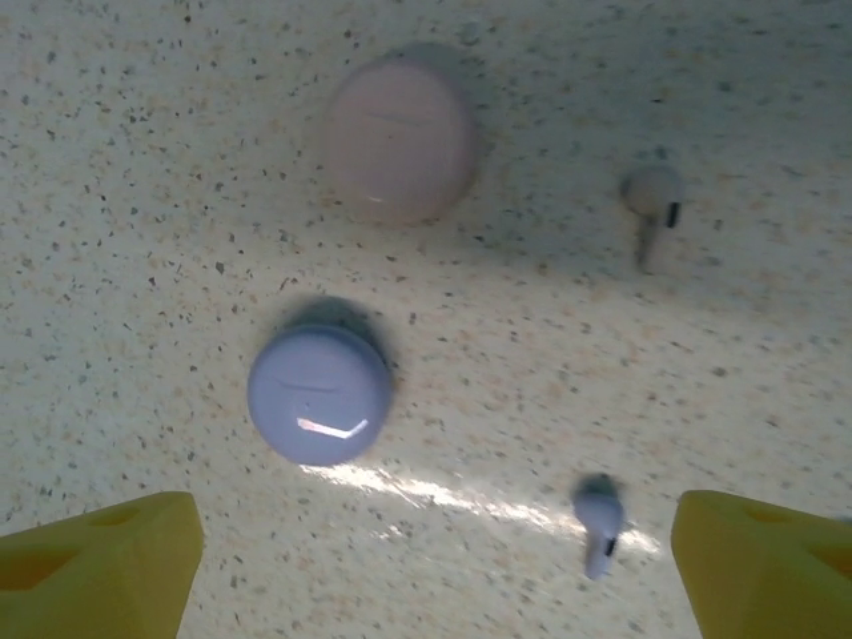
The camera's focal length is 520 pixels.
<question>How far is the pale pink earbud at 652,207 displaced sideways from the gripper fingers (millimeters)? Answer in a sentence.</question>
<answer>The horizontal offset in the image from the tool tip to the pale pink earbud at 652,207 is 68 mm to the right.</answer>
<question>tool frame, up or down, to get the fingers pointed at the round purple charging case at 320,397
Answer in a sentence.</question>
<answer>In the gripper's own frame, pointing straight at the round purple charging case at 320,397 requires the gripper to move down.</answer>
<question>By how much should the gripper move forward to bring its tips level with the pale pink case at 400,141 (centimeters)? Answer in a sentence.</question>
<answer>The gripper's remaining advance to be level with the pale pink case at 400,141 is 9.5 cm.</answer>
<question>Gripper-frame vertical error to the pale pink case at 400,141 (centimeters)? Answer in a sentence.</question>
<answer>For the arm to point straight at the pale pink case at 400,141, its up/down shift in gripper coordinates is 5.2 cm up.</answer>
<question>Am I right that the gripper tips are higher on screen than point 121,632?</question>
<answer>Yes.</answer>
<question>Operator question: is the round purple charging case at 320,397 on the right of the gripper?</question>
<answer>no</answer>
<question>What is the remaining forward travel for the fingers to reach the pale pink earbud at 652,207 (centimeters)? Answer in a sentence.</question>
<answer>To be level with the pale pink earbud at 652,207, the gripper must still advance 9.2 cm.</answer>
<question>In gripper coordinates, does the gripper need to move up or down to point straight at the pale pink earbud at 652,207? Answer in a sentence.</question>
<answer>In gripper coordinates, pointing straight at the pale pink earbud at 652,207 requires the gripper to move up.</answer>
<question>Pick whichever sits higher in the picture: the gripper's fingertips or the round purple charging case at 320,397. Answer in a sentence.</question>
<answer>The round purple charging case at 320,397 is higher in the picture.</answer>
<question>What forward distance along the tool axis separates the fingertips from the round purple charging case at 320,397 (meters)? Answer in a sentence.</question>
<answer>The forward distance from the fingertips along the tool axis to the round purple charging case at 320,397 is 0.074 m.</answer>
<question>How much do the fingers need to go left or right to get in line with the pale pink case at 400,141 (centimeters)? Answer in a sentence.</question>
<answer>Laterally, the pale pink case at 400,141 lies away from the gripper tips by 1.0 cm to the left.</answer>
